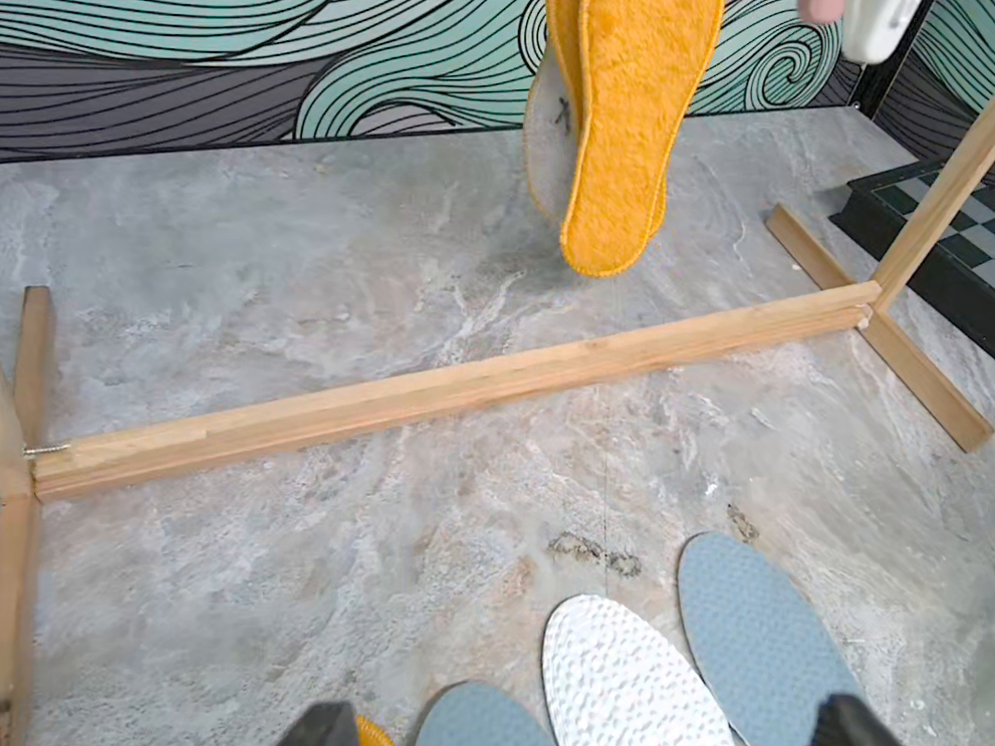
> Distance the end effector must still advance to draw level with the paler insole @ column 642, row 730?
156 mm
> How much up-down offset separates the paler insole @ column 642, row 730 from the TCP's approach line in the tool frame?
225 mm down
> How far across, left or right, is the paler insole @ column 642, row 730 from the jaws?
31 mm to the right
